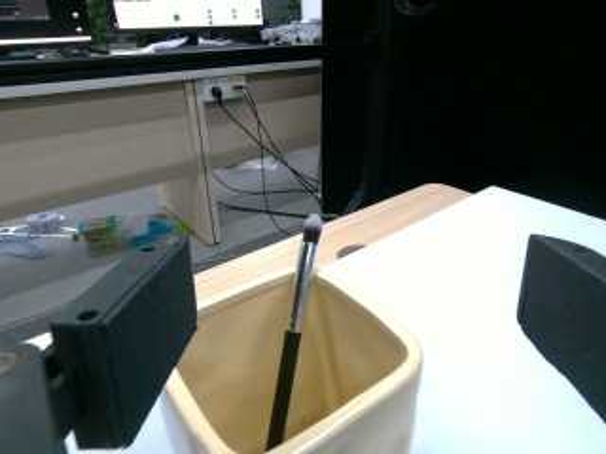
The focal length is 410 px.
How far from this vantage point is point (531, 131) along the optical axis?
3.185 ft

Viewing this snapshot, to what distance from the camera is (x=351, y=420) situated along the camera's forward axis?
120 mm

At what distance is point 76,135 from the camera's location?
4.314ft

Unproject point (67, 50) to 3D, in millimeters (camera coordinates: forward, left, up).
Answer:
(1518, 845, 636)

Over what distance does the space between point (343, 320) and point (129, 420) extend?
120 millimetres

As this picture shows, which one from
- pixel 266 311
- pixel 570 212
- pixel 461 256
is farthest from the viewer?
pixel 570 212

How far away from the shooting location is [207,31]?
5.571ft

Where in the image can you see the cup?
(370, 377)

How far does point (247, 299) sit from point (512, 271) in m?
0.300

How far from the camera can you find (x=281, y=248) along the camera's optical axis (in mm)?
484

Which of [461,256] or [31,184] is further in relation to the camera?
[31,184]

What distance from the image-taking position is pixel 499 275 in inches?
14.82

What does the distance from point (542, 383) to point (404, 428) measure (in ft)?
0.582

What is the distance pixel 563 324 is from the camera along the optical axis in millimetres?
81

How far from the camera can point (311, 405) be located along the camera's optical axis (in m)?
0.221

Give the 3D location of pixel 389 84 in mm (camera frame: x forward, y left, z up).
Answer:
(1264, -269, 444)

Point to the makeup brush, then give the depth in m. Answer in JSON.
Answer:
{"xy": [294, 331], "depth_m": 0.182}

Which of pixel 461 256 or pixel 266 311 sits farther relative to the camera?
pixel 461 256
